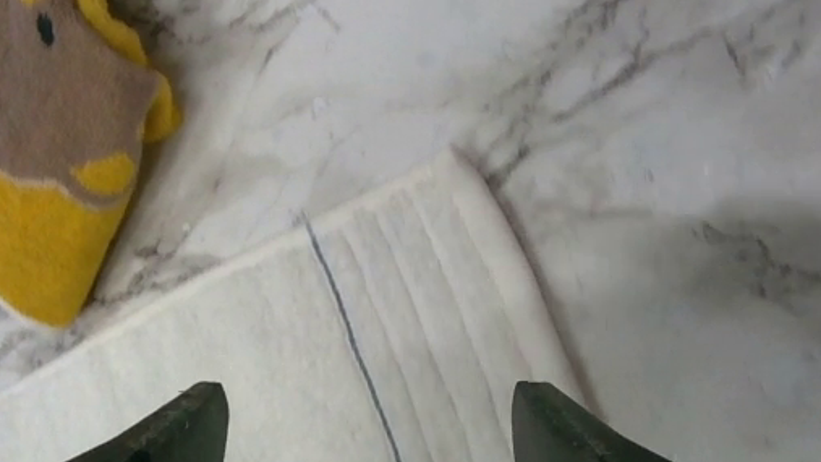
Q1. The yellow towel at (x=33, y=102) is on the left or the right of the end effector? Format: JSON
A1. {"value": "left"}

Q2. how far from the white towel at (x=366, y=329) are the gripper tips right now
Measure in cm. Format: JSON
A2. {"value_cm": 10.1}

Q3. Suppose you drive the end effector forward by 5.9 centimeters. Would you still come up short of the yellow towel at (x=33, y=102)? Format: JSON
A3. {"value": true}

